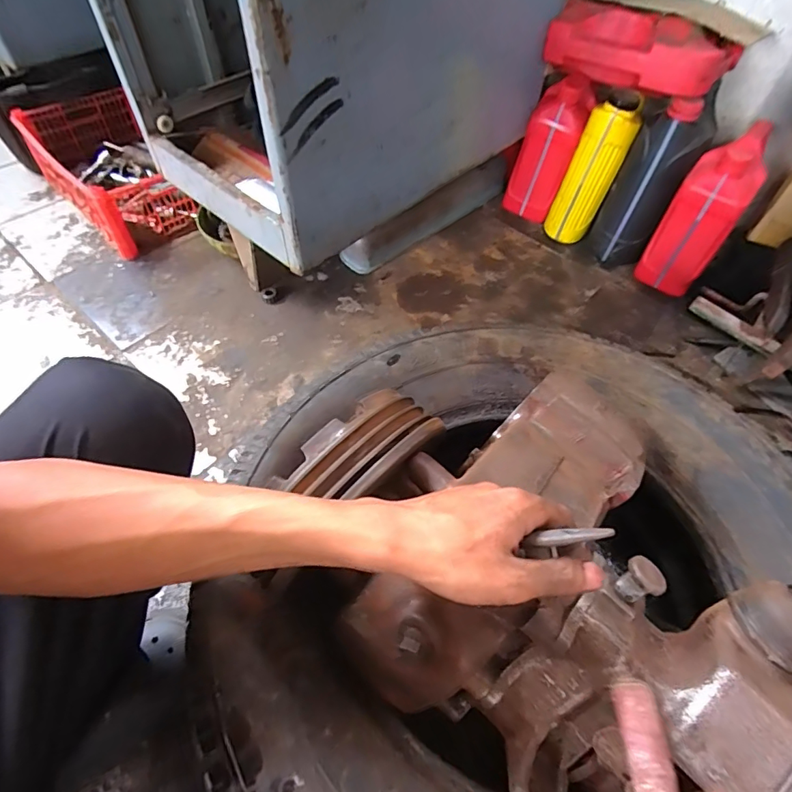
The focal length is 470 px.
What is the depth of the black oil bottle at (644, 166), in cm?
93.8
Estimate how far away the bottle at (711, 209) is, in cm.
91.3
